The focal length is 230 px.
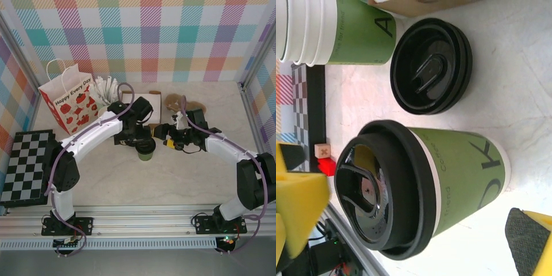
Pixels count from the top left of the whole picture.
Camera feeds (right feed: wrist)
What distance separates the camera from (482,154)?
16.5cm

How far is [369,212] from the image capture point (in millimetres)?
137

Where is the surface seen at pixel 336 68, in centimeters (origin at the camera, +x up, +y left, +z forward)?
(14.9, 16.5, 46.9)

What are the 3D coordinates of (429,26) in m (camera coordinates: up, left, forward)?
(0.103, -0.014, 0.209)

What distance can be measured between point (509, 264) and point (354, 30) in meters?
0.271

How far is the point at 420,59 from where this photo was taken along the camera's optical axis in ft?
0.797

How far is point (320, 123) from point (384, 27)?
0.351 meters

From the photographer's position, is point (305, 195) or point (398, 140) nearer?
point (305, 195)

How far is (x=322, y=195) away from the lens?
11.4 cm

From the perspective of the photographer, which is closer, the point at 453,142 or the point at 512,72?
the point at 453,142

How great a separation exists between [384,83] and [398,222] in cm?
25.1

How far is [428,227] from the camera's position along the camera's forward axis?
11.5 cm

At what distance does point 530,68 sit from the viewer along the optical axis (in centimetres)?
17.8

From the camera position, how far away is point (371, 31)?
0.832 feet

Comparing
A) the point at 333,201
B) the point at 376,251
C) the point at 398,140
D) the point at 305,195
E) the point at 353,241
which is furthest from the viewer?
the point at 333,201

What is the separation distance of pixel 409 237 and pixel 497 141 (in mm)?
121

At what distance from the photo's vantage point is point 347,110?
1.452 feet
